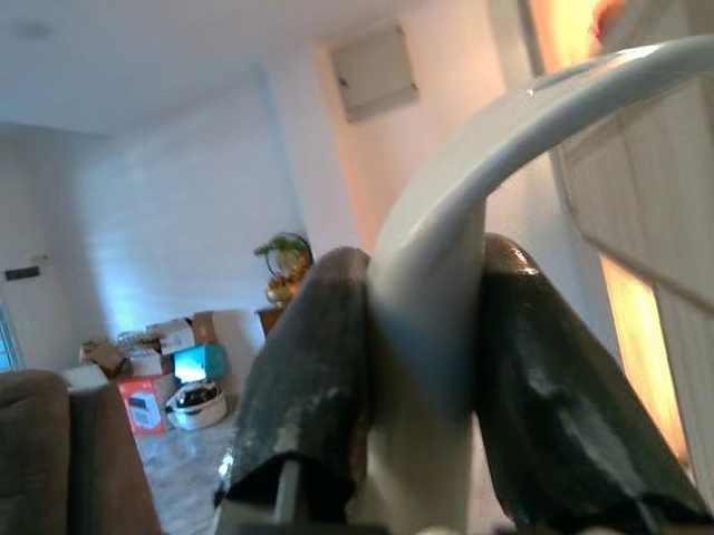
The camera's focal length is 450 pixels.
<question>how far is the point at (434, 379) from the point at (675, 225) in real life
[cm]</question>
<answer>90.2</answer>
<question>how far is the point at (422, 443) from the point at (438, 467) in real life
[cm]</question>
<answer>0.6</answer>
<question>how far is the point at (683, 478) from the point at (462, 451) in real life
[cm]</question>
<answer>3.6</answer>
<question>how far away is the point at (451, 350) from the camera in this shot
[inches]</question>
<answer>2.8</answer>
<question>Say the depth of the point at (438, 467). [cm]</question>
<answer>8.0</answer>
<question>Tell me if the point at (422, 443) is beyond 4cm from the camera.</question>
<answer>yes</answer>
